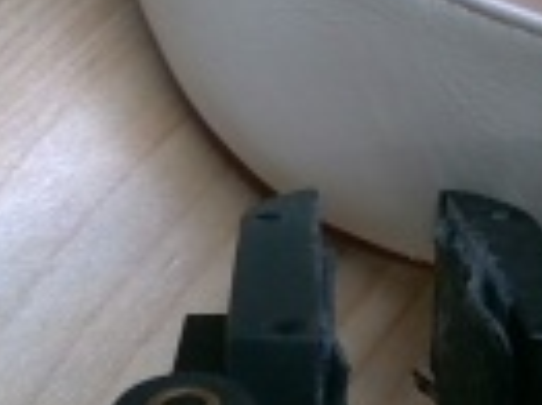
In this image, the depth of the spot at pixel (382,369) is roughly five inches.
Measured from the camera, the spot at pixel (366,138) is four inches away.
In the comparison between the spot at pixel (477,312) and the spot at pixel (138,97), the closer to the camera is the spot at pixel (477,312).
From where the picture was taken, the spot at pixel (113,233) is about five inches away.
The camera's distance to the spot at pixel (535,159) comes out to three inches.
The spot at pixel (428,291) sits five inches from the camera.
